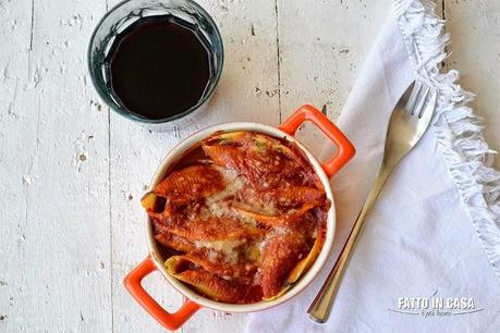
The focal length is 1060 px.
As the crow flies, the baked pasta dish @ (240, 217) to the silver fork @ (394, 150) is 4.4 inches.
As the crow flies, the spot at pixel (3, 121) to the red wine @ (159, 66) is 4.6 inches.
As the crow flies, the baking dish handle @ (328, 131) to the fork handle @ (344, 255) is 3.2 inches.
As the crow flies, the spot at pixel (48, 223) to the spot at pixel (120, 218) is 1.9 inches.
